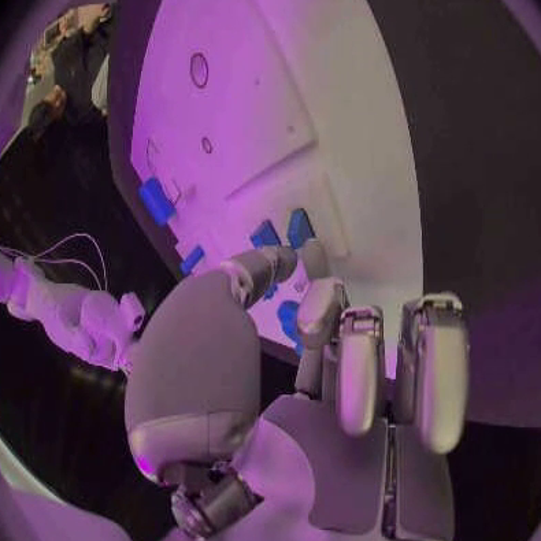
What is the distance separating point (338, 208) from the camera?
0.378 ft

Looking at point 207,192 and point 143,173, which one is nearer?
point 207,192

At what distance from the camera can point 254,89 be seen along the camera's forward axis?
0.097 m

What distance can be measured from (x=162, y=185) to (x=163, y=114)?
10.4 centimetres

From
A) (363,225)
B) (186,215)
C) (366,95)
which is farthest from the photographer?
(186,215)

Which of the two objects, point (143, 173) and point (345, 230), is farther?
point (143, 173)

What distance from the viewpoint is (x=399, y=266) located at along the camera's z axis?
10.9 cm

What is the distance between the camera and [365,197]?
10.0 cm

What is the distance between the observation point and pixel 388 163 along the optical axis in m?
0.082

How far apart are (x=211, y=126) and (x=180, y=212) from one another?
0.168 m

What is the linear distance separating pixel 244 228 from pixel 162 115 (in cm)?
13.8

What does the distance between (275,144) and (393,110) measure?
0.232ft

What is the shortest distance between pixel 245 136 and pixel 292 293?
14.0 centimetres

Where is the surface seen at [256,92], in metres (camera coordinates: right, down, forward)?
(-0.010, -0.088, 0.097)

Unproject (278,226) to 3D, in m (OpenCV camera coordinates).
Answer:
(0.006, -0.028, 0.149)

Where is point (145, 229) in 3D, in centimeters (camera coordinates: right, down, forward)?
(-42.7, -11.9, 56.2)

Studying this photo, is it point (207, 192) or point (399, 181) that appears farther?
point (207, 192)

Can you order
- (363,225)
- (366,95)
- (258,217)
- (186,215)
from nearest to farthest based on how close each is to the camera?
(366,95), (363,225), (258,217), (186,215)

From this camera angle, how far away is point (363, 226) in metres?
0.112

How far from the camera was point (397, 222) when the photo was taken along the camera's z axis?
95mm

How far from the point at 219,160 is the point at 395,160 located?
0.432 feet

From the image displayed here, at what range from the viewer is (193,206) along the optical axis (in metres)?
0.231

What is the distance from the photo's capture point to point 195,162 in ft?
0.560
